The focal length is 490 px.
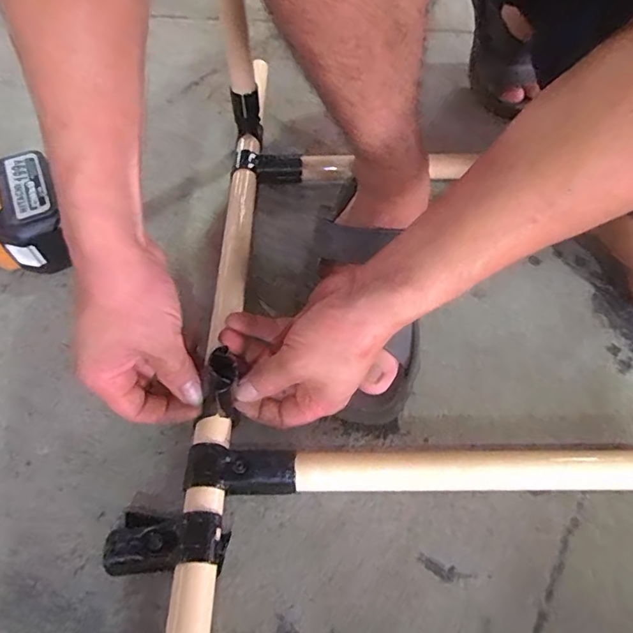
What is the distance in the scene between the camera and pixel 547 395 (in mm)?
427

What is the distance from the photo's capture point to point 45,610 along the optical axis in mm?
342

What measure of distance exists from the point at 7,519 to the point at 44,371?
12.6 centimetres

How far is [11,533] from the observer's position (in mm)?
371

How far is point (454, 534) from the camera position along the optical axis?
36.0 centimetres

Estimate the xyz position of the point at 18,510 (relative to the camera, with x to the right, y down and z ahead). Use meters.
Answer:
(-0.228, 0.149, 0.380)

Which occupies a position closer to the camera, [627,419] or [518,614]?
[518,614]

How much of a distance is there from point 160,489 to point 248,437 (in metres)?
0.078

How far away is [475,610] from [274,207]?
1.409 feet

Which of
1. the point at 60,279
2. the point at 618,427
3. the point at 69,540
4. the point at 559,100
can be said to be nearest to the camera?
the point at 559,100

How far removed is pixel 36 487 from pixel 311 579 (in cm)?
22.7

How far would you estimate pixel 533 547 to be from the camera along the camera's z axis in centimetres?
35.7

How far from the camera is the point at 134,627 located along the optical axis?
13.11 inches

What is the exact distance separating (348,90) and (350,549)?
31.8 centimetres

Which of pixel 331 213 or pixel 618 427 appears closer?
pixel 618 427

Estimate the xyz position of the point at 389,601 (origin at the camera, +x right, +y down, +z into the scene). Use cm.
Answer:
(5.0, 19.5, 33.8)

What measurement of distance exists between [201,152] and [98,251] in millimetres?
354

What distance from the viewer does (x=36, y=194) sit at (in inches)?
18.42

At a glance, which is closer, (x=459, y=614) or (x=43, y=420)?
(x=459, y=614)

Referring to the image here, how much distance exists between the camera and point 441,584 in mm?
343

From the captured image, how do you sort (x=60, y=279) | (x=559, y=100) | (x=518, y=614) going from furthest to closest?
(x=60, y=279) → (x=518, y=614) → (x=559, y=100)

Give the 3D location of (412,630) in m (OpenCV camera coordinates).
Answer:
(0.064, 0.208, 0.328)

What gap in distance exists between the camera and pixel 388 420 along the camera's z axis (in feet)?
1.333
